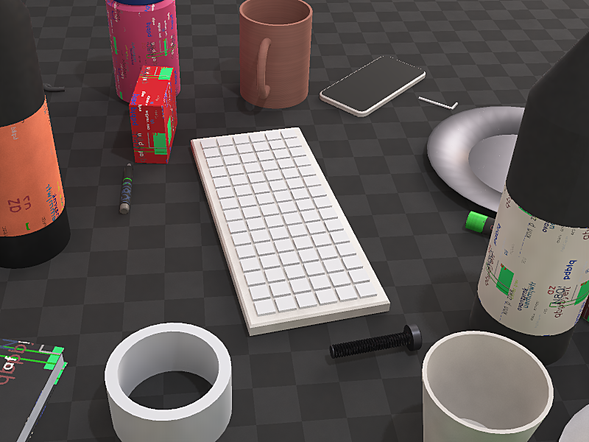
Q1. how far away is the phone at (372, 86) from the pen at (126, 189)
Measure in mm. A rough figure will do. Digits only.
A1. 370

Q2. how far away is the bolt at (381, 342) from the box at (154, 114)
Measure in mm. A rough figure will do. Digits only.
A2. 358

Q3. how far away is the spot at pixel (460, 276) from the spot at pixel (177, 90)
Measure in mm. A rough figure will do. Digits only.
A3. 442

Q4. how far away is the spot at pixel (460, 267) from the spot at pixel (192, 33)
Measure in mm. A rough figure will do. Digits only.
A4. 583

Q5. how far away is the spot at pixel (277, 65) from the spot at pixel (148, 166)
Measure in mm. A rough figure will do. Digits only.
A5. 204

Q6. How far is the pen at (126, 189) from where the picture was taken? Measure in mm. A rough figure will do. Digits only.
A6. 814

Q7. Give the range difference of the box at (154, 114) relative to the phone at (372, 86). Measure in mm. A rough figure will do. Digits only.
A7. -181

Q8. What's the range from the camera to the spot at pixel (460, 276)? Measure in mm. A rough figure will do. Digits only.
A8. 744

